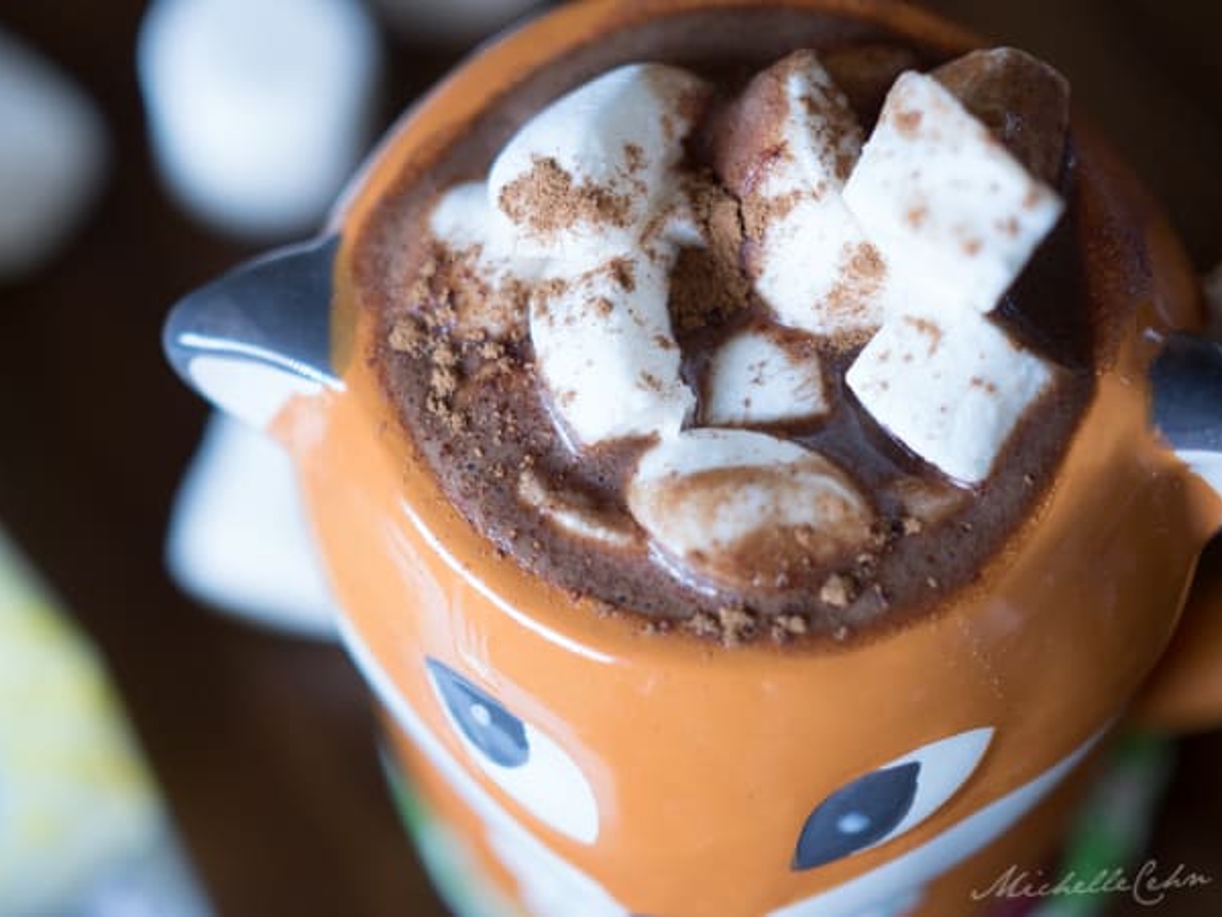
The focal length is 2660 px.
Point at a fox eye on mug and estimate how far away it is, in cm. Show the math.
Pixel: (889, 799)
Edge pixels: (793, 858), (992, 730)
Size in pixels = √((992 − 793)² + (858 − 730)²) = 237 px
Physical size ≈ 2.7 cm
Distance = focal length × physical size / size in pixels = 2660 × 2.7 / 237 = 30.3 cm
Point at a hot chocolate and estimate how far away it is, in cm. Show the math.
Pixel: (746, 329)
Edge pixels: (373, 359), (1088, 298)
Size in pixels = √((1088 − 373)² + (359 − 298)²) = 718 px
Physical size ≈ 7.9 cm
Distance = focal length × physical size / size in pixels = 2660 × 7.9 / 718 = 29.3 cm
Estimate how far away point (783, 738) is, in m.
0.290
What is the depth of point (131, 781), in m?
0.416
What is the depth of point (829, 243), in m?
0.292
